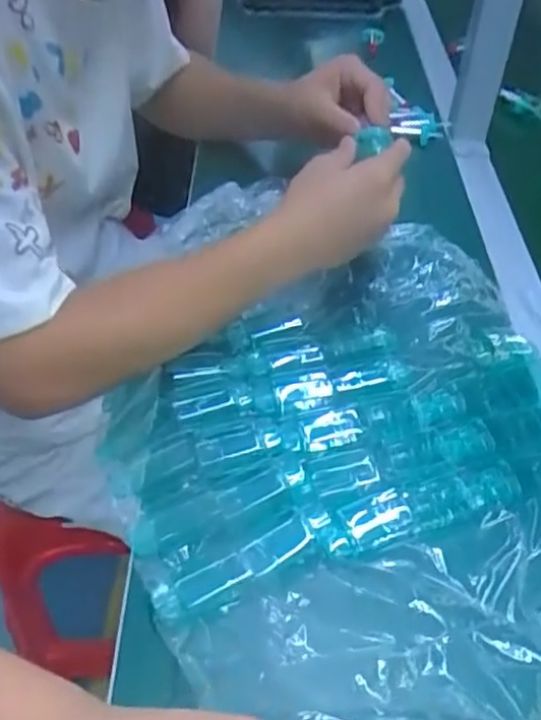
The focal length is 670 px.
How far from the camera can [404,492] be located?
442 millimetres

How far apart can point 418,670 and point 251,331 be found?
29.9cm

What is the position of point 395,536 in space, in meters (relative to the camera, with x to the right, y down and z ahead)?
(0.080, 0.113, 0.416)

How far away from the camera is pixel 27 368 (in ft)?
1.511

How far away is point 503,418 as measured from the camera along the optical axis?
49.7 cm

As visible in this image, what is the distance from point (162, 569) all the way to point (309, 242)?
0.271 m

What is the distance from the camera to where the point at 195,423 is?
475 millimetres

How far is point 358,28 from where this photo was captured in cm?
119.6

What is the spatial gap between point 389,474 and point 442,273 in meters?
0.225

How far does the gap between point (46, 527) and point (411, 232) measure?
0.541 meters

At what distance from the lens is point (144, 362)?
19.04 inches

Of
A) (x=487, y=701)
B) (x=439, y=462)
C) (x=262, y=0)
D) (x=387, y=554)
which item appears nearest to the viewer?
(x=487, y=701)

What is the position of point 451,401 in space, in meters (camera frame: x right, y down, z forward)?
(0.137, 0.032, 0.501)

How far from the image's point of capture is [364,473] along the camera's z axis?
1.491 feet

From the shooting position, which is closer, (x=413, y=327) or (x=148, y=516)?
(x=148, y=516)

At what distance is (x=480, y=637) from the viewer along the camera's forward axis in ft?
1.181

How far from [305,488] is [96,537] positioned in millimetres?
451

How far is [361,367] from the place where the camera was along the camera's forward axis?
0.530m

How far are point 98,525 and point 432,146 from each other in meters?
0.595

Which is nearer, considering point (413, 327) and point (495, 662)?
point (495, 662)

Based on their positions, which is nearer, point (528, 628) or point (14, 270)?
point (528, 628)

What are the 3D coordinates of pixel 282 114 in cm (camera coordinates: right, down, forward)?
(1.3, -25.1, 70.9)

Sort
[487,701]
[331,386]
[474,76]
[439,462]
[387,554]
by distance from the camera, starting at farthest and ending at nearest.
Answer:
[474,76], [331,386], [439,462], [387,554], [487,701]
